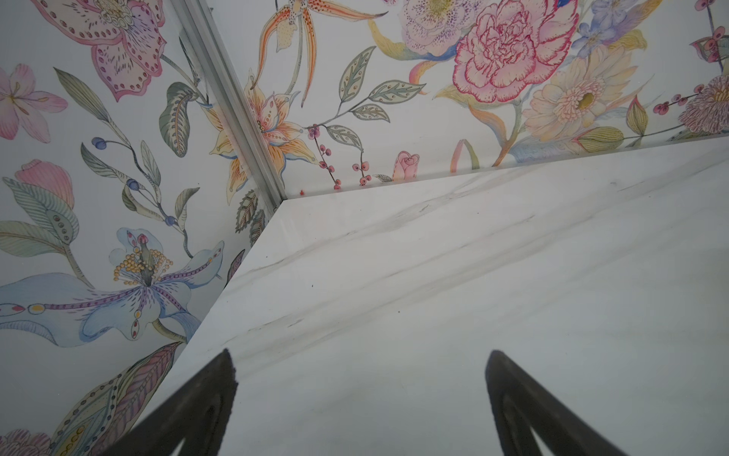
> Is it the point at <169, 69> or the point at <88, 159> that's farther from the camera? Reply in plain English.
It's the point at <169, 69>.
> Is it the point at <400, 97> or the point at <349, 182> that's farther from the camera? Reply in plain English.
It's the point at <349, 182>.
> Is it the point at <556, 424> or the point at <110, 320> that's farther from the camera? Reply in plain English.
It's the point at <110, 320>.
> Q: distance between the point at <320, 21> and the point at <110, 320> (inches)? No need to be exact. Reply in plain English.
Close to 17 inches.
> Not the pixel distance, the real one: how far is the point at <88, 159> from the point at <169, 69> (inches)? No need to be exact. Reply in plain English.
Looks like 6 inches.
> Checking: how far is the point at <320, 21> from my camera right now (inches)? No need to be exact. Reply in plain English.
The camera is 15 inches from the point at <320, 21>.
